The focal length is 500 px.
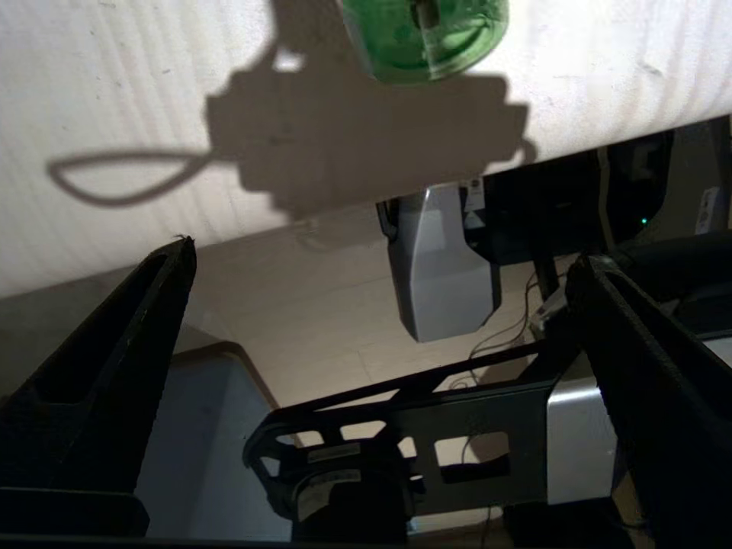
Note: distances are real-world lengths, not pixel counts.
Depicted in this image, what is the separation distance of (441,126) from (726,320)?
10.84 inches

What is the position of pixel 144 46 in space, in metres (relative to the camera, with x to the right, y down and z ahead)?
(-0.101, -0.103, 0.221)

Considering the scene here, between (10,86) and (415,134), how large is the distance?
19.4cm

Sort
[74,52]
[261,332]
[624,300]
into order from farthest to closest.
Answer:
1. [261,332]
2. [74,52]
3. [624,300]

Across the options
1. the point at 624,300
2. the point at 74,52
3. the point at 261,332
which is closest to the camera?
the point at 624,300

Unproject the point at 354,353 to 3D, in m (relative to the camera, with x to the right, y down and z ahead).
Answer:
(-0.033, 0.221, 1.388)

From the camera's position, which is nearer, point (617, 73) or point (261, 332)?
point (617, 73)

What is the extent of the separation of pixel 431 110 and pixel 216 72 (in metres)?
0.103

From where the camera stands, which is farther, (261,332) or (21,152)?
(261,332)

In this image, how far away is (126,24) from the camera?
215 millimetres

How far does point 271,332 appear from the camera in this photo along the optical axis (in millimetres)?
1327

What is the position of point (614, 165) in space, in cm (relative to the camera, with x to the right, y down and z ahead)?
(43.8, -19.2, 89.9)

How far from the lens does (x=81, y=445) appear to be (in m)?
0.070

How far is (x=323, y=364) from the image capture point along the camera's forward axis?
140.6 centimetres

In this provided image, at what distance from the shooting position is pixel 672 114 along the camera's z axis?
253 millimetres

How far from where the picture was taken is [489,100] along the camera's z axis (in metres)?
0.239

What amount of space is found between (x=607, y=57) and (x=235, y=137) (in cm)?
17.7

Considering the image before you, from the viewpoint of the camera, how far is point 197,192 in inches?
10.21

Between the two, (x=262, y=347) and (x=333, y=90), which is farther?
(x=262, y=347)

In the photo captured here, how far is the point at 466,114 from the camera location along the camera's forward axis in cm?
24.3

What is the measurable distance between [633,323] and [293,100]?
189mm

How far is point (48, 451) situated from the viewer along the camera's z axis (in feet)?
0.216
